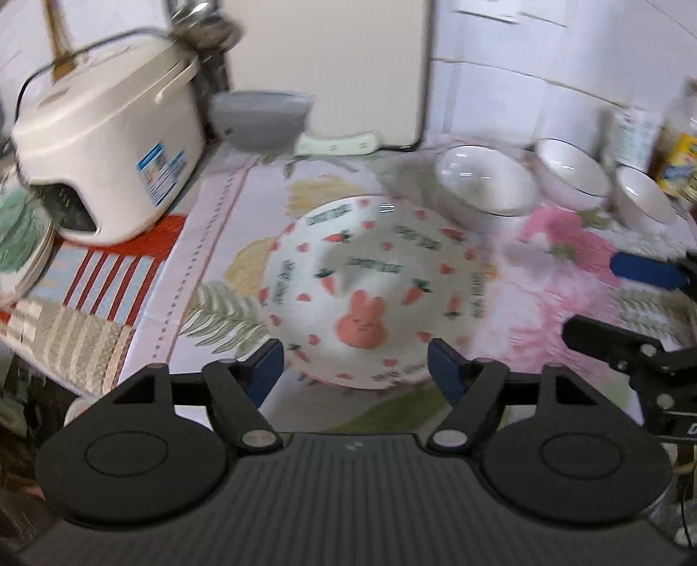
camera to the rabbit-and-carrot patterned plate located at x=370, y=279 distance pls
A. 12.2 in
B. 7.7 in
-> A
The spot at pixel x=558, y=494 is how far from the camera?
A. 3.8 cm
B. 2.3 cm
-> A
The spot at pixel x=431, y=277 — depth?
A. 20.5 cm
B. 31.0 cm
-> B
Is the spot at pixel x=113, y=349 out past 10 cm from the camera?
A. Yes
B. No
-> A
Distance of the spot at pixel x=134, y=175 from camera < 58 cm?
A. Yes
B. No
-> A
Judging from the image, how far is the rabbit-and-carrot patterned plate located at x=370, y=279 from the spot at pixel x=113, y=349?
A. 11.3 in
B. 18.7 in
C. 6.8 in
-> A
